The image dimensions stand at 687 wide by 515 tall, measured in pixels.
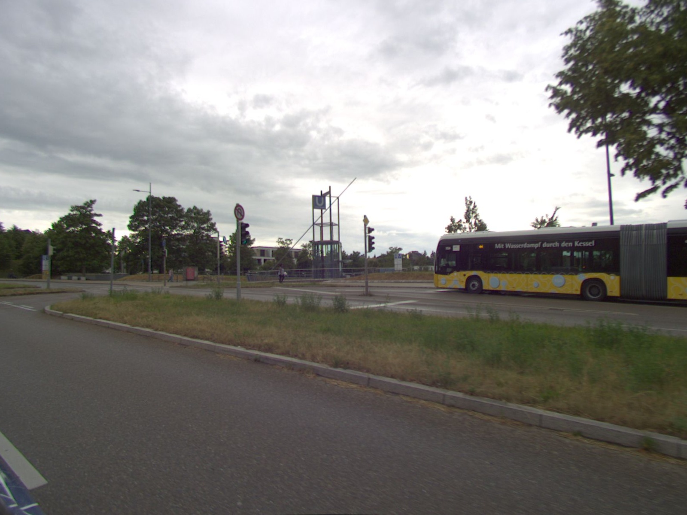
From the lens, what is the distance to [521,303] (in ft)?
65.1

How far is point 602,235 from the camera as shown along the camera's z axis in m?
19.0

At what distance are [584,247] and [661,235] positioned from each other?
2.81 metres

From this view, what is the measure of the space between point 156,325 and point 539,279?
58.0 feet

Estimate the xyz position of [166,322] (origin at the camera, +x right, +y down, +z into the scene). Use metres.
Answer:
(-4.49, 1.59, 10.77)

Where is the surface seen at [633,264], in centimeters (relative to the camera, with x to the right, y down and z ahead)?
(1214, 28, 1821)

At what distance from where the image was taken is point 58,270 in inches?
2627

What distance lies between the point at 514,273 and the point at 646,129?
697 inches

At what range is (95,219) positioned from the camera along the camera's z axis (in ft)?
204

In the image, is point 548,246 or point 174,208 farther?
point 174,208

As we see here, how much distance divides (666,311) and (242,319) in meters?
15.3

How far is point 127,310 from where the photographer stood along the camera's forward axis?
540 inches

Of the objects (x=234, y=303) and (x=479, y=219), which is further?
(x=479, y=219)

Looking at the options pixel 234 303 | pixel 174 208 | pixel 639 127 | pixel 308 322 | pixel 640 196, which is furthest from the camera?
pixel 174 208

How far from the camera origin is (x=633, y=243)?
18.3 metres

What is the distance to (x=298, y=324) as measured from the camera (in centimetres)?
956

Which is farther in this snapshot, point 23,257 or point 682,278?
point 23,257

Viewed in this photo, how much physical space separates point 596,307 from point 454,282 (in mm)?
7898

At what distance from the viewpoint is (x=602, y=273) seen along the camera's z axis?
18.9 m

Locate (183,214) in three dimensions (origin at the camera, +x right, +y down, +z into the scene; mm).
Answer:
(-28504, -7518, 75827)

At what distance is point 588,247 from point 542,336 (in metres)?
13.9

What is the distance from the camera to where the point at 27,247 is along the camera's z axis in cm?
7793

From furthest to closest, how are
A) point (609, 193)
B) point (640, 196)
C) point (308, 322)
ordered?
point (609, 193) > point (308, 322) > point (640, 196)
